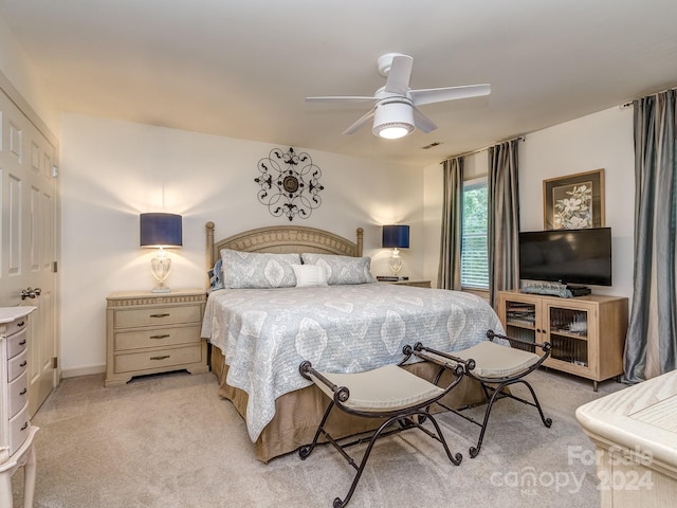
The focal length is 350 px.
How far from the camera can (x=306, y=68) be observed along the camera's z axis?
266 cm

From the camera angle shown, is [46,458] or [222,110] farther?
[222,110]

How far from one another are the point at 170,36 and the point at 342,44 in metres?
1.12

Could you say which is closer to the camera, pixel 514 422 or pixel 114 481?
pixel 114 481

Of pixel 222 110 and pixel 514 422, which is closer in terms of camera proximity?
pixel 514 422

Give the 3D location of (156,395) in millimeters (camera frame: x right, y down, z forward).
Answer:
(-1571, 1216, 3014)

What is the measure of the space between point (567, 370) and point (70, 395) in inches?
176

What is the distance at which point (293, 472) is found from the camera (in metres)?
1.93

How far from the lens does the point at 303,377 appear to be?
205 cm

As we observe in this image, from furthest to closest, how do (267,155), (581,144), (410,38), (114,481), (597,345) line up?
(267,155) > (581,144) > (597,345) > (410,38) > (114,481)

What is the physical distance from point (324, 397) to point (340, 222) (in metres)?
3.11

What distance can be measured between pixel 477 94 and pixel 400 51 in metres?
0.63

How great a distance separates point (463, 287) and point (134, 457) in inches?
169

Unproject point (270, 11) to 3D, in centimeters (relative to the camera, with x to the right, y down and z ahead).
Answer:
(-40, -142, 204)

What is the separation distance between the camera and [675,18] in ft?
6.89

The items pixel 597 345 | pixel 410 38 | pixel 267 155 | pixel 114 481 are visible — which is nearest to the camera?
pixel 114 481

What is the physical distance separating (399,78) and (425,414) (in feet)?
6.34

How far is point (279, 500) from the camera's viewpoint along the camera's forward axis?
67.5 inches

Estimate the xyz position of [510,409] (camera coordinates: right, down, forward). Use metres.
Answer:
(1.32, 1.19, 2.70)

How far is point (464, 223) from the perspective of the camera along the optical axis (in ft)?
16.6

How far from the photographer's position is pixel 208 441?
7.41 feet

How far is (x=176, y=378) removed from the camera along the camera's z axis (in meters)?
3.42

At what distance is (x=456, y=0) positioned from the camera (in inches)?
77.0
